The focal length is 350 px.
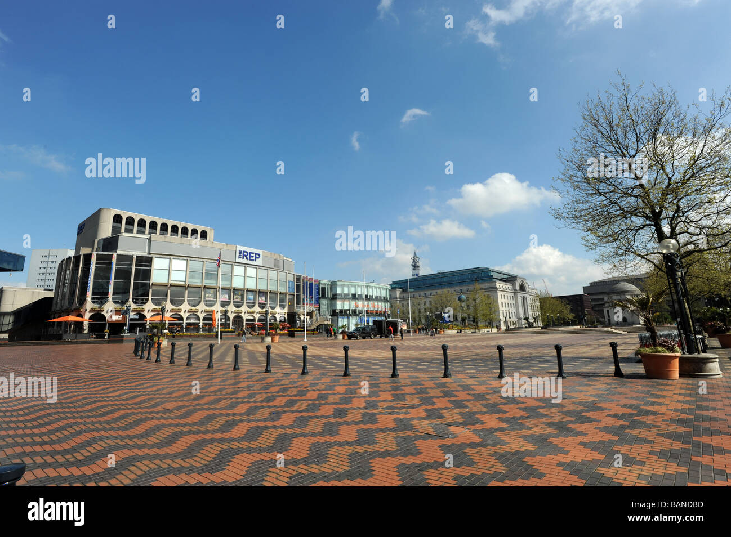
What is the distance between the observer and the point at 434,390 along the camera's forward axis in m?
8.77

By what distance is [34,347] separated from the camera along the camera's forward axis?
31.5 metres

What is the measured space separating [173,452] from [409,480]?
126 inches

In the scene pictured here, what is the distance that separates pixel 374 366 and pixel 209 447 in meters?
9.68

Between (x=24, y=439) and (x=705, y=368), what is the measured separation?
48.8 ft

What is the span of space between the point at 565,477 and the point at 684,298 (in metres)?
11.6

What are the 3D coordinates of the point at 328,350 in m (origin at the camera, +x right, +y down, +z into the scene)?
(-2.56, 5.60, 23.56)

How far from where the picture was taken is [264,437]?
5.26 metres

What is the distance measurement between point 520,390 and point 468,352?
11879 millimetres

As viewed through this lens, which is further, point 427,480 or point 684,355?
point 684,355

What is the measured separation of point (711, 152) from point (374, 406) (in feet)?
50.9

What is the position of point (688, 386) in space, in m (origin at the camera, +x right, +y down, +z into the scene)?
(7.63, 2.81, 8.18)

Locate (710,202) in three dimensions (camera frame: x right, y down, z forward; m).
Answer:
(12.98, -2.46, 13.03)

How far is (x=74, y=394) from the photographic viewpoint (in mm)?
8841

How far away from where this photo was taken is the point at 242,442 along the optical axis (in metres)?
5.03

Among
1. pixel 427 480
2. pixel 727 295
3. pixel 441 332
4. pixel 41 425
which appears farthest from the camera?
pixel 441 332

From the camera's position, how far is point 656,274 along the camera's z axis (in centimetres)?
2620

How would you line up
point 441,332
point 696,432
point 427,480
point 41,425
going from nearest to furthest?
point 427,480, point 696,432, point 41,425, point 441,332

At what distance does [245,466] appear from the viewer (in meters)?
4.15

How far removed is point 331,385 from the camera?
9734mm

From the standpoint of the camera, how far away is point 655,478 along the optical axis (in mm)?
3585

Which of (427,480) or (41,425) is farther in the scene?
(41,425)

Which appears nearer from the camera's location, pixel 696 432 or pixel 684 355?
pixel 696 432
